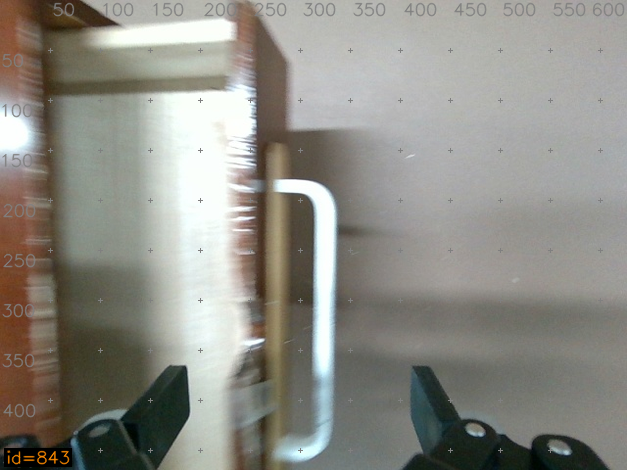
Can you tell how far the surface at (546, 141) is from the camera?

12.4 inches.

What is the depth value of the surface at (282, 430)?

9.0 inches.

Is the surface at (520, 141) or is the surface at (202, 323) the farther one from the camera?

The surface at (520, 141).

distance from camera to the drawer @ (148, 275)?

10.5 inches.

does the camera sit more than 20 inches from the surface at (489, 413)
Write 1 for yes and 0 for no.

0

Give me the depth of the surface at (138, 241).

10.4 inches.

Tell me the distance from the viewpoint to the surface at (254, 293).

7.6 inches.

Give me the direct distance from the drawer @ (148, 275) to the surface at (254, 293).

4.5 inches.

